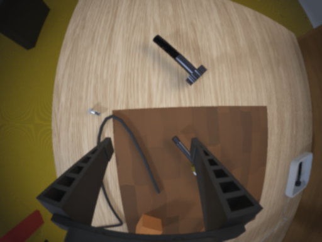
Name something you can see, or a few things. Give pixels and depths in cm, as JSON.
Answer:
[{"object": "cube", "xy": [149, 226], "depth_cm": 18.5}, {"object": "bolt", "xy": [180, 60], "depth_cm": 19.8}, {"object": "tray", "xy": [304, 174], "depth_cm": 25.2}]

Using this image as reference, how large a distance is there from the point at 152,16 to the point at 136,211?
37.9cm

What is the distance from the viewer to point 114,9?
21.6cm

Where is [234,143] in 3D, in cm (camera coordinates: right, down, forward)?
(13.9, 4.2, 23.0)

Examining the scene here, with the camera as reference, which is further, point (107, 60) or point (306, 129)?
point (306, 129)

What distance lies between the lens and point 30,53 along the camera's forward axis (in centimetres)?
91.9

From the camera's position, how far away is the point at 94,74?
0.212m

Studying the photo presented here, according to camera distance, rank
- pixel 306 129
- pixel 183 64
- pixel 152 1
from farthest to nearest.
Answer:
1. pixel 306 129
2. pixel 152 1
3. pixel 183 64

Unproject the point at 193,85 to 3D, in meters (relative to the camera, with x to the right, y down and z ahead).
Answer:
(0.056, -0.061, 0.225)

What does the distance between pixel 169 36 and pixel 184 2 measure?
11.7 centimetres

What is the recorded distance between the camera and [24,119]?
913 millimetres

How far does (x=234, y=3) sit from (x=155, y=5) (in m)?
0.229

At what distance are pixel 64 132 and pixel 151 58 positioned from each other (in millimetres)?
204

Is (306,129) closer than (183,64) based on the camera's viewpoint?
No

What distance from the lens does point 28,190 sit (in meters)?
0.890

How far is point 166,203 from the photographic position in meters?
0.217

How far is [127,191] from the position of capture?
0.697 ft

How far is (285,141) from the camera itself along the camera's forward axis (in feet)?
0.801
